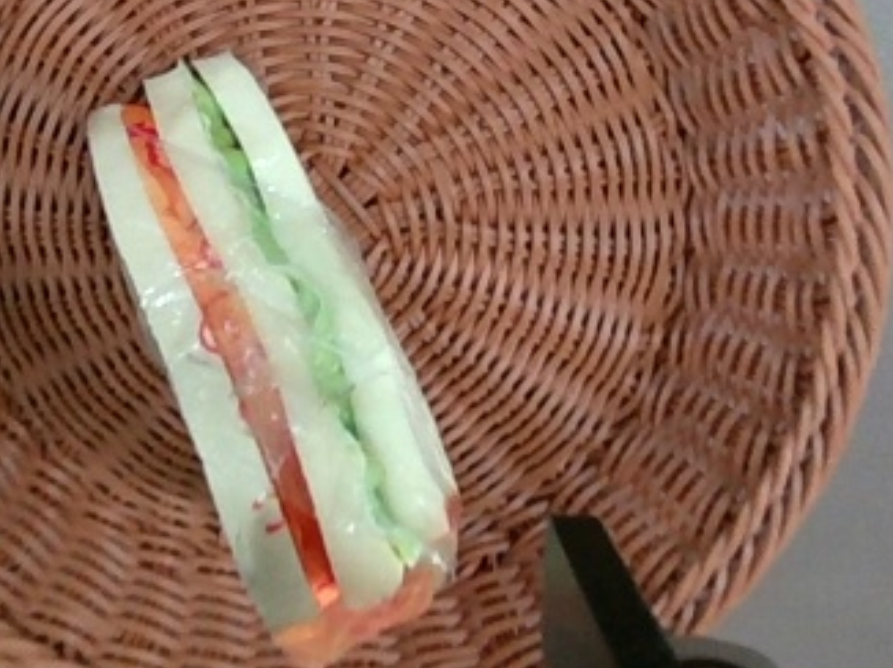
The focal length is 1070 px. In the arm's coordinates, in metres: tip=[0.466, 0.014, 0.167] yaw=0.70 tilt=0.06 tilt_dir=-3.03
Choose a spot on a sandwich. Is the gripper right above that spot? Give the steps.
Sandwich: at (275, 343)
Going straight down, the gripper lands at: (277, 394)
Gap right in the image: about -0.001 m
Gap up in the image: about 0.009 m
Image right, in the arm's axes = (cos(yaw), sin(yaw)) = (cos(0.70), sin(0.70)) = (0.765, 0.644)
Image up, in the arm's axes = (-sin(yaw), cos(yaw)) = (-0.644, 0.765)
Move = gap right * image right + gap up * image up = -0.001 * (0.765, 0.644) + 0.009 * (-0.644, 0.765) = (-0.007, 0.006) m
Goal = tip + move = (0.466, 0.014) + (-0.007, 0.006) = (0.459, 0.020) m
Distance to move = sqrt((-0.007)^2 + 0.006^2) = 0.009 m
Lined up (within 0.02 m)? 0.009 < 0.02, so yes
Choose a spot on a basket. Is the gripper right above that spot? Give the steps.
Basket: at (614, 69)
Going straight down, the gripper lands at: (277, 394)
Gap right in the image: about 0.089 m
Gap up in the image: about 0.068 m
Image right, in the arm's axes = (cos(yaw), sin(yaw)) = (cos(0.70), sin(0.70)) = (0.765, 0.644)
Image up, in the arm's axes = (-sin(yaw), cos(yaw)) = (-0.644, 0.765)
Move = gap right * image right + gap up * image up = 0.089 * (0.765, 0.644) + 0.068 * (-0.644, 0.765) = (0.024, 0.109) m
Goal = tip + move = (0.466, 0.014) + (0.024, 0.109) = (0.490, 0.123) m
Distance to move = sqrt(0.024^2 + 0.109^2) = 0.112 m
Lined up (within 0.02 m)? 0.112 >= 0.02, so no
